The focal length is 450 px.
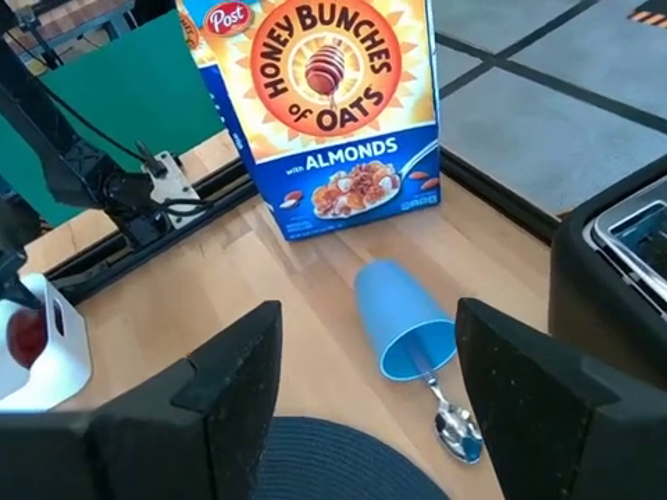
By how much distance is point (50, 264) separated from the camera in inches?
25.83

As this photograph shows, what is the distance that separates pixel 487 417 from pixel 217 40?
41.0cm

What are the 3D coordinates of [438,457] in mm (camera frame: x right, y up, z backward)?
(88, -175, -381)

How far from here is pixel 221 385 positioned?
0.212 feet

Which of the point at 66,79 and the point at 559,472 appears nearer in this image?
the point at 559,472

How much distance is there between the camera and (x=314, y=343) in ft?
1.56

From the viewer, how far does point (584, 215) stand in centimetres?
29.2

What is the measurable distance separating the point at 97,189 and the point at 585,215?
49.4 centimetres

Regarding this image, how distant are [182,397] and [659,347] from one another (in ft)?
0.89

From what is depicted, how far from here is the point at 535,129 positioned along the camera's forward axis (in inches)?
68.50

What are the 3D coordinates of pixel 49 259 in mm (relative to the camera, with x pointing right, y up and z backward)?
(-430, -14, -667)

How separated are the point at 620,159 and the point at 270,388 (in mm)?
1805

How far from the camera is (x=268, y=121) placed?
466 mm

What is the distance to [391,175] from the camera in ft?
1.68

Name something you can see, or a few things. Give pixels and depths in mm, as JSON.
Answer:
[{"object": "light-blue cup", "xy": [405, 327], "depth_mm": 378}, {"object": "metal spoon", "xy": [456, 425], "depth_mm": 381}]

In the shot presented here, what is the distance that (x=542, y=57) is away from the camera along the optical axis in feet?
6.58

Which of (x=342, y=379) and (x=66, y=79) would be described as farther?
(x=66, y=79)

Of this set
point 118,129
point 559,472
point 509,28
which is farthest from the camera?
point 509,28
